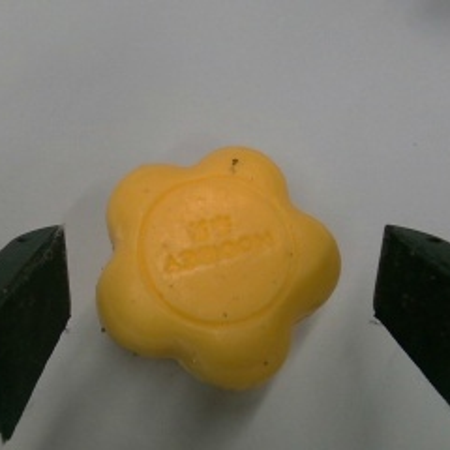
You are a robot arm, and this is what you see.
**Question:** Set the gripper width for the yellow flower-shaped soap: how wide is it?
(1) 5.9cm
(2) 2.8cm
(3) 12.6cm
**Answer:** 1

